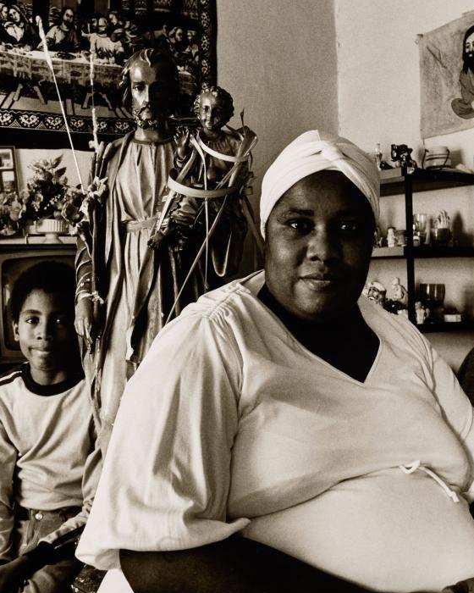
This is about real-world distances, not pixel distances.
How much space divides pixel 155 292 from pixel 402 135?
2062 millimetres

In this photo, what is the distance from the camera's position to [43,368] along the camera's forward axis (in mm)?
2527

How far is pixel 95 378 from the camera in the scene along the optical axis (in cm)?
246

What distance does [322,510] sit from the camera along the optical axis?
108 centimetres

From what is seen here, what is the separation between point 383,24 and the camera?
3.98 meters

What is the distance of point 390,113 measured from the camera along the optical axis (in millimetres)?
3969

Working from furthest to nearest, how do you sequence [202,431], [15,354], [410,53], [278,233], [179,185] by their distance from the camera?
[410,53] → [15,354] → [179,185] → [278,233] → [202,431]

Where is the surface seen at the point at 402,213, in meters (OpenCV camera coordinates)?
(0.92, -0.46, 3.93)

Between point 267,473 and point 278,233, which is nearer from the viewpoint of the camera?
point 267,473

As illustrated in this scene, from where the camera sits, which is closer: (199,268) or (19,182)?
(199,268)

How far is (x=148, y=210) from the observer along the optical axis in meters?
2.50

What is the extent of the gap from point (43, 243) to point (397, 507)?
8.27ft

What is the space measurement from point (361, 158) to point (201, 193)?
3.89ft

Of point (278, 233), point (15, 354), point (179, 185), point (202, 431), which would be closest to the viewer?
point (202, 431)

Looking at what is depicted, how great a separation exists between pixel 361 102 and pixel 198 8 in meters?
1.10

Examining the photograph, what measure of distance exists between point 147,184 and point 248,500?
64.5 inches

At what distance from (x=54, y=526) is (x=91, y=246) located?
0.94m

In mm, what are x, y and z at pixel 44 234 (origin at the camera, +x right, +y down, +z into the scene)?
(-913, -295, 3293)

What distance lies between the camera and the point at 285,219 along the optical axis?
1.23 meters

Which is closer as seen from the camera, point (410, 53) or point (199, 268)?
point (199, 268)

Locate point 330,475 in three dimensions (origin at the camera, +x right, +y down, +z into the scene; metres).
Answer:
(0.14, 0.27, 1.08)

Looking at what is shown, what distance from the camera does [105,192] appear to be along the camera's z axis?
2471 mm

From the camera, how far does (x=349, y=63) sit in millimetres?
4238
